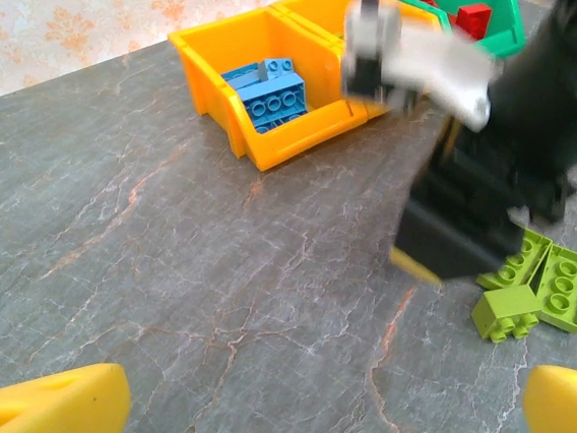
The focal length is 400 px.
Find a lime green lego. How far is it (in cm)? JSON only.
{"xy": [506, 311], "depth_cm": 24.7}
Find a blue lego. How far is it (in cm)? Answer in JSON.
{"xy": [274, 102], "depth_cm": 38.4}
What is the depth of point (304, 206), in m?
0.351
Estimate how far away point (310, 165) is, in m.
0.386
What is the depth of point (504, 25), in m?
0.469
